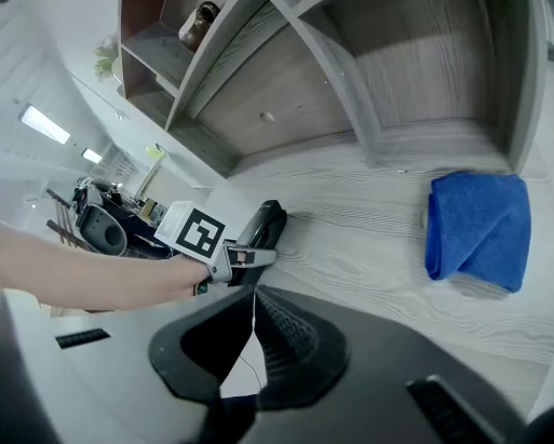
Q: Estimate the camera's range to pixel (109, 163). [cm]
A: About 340.9 cm.
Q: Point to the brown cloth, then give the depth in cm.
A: I can't spot any brown cloth.
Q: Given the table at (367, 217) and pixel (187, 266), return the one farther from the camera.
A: The table at (367, 217).
